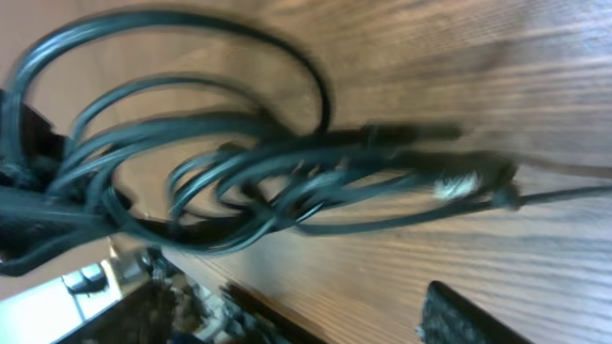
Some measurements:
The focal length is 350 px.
Prompt: What's the camera-distance offset of pixel 291,333 beyond pixel 448,122?
Response: 21.6 centimeters.

Prompt: What's the depth of pixel 377,301 in this frame?
Response: 31.7 centimeters.

Prompt: Where along the depth axis is pixel 438,47, counting from the camera?
Response: 20.5 centimeters.

Prompt: What depth would a depth sensor at the camera report for pixel 15,138?
Response: 12.1 centimeters.

Prompt: Find the depth of pixel 306,259.
Response: 38.4 centimeters.

Prompt: distance camera pixel 157,334
Response: 7.9 centimeters.

